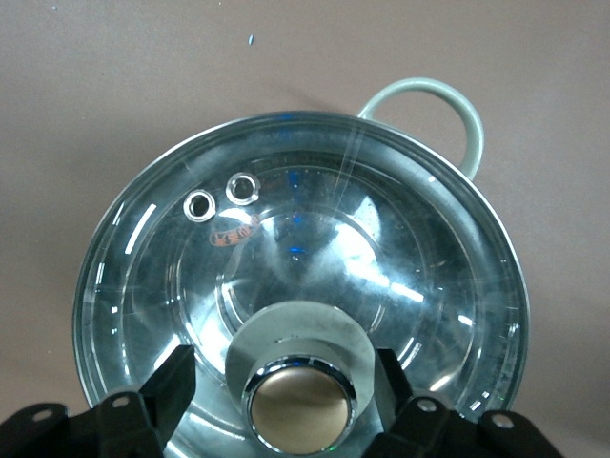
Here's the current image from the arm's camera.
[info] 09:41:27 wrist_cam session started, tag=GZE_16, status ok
Operator: If you stretched a string from point [596, 371] straight to point [305, 363], how long would it be? No need to be exact.
Robot: 37 centimetres.
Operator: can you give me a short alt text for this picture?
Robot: a gripper reaches toward the knob of a clear pot lid on a brownish surface.
Operator: Can you estimate how far point [412, 370] is from the copper knob located at [297, 411]? No need to be exact.
Robot: 13 centimetres.
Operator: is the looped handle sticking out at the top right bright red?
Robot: no, that handle is a pale green colour.
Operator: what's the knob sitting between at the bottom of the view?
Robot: the two black gripper fingers
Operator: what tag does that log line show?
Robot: GZE_16
